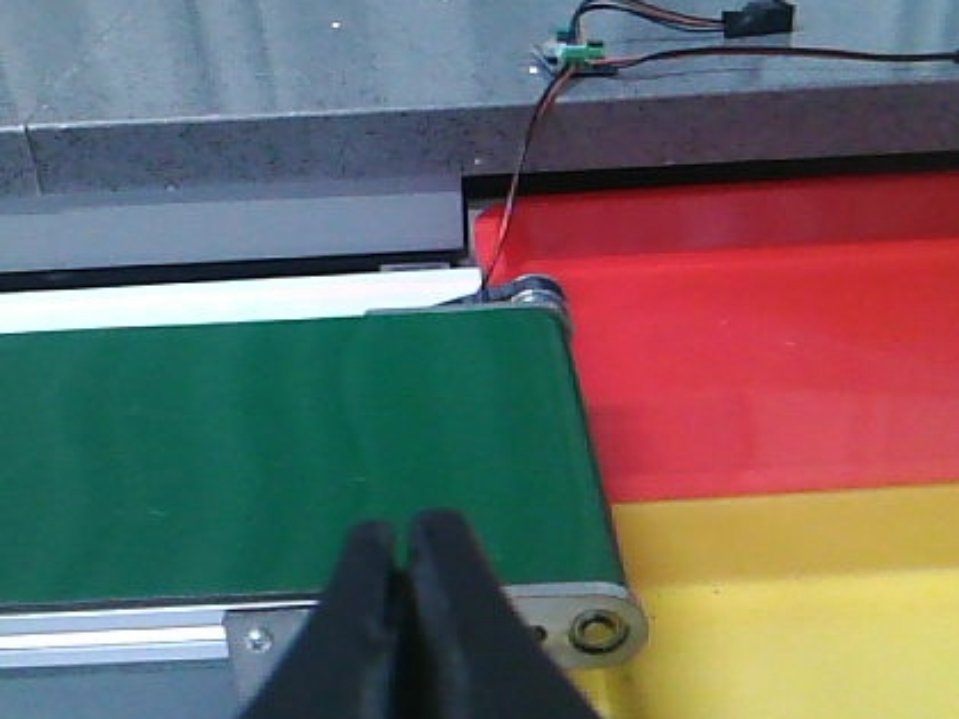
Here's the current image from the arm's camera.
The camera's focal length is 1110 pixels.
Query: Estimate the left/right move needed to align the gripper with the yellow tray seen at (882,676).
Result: Right: 152 mm
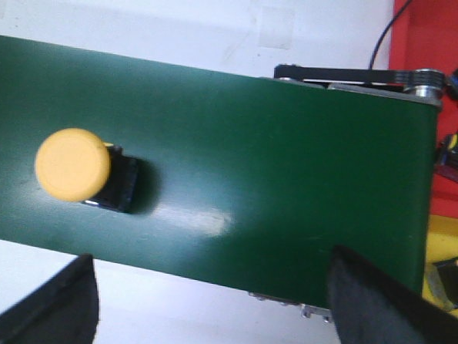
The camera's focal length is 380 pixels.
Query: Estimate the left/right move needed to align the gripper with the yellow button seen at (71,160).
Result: Left: 72 mm
